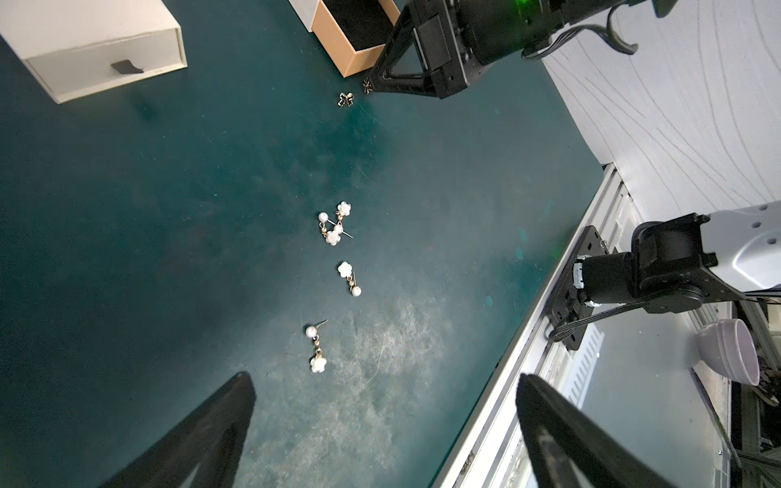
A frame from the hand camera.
Comparing distances from the fingertips to the white box at (x=69, y=38) and to the earring at (x=345, y=268), the shorter one belongs to the earring.
